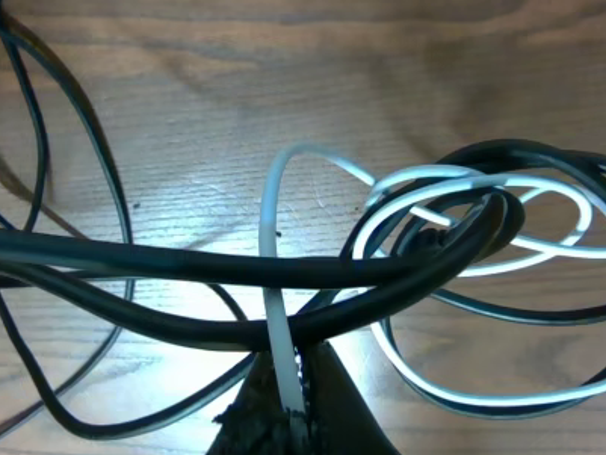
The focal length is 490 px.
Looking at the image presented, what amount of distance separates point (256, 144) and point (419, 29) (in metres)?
0.106

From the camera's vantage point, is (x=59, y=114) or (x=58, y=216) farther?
(x=58, y=216)

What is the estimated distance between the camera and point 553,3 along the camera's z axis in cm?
25.3

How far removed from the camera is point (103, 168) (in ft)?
0.910

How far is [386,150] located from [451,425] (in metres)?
0.199

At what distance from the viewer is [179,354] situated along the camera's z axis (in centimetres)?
32.2

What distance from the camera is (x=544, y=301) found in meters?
0.313

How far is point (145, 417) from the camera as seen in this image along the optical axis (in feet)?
1.106

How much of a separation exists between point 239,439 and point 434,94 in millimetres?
242

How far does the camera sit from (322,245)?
29.8 cm

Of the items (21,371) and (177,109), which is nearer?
(177,109)

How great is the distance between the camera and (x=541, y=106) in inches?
10.70

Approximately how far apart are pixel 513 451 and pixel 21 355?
34.3 centimetres

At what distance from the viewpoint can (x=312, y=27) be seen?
0.255 m

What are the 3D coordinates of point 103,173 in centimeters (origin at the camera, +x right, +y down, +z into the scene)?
(-11.6, -3.2, 27.9)

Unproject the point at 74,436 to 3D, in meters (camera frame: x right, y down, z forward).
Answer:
(-0.162, 0.148, 0.344)

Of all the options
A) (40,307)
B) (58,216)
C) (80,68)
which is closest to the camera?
(80,68)

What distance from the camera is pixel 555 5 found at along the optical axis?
9.99 inches

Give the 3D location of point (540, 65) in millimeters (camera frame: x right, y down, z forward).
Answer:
(127, -87, 264)

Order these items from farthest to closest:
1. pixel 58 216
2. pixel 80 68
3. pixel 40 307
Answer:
pixel 40 307 → pixel 58 216 → pixel 80 68

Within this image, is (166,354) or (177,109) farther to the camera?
(166,354)

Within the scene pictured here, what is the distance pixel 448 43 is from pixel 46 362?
0.318 metres

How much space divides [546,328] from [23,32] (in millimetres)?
356
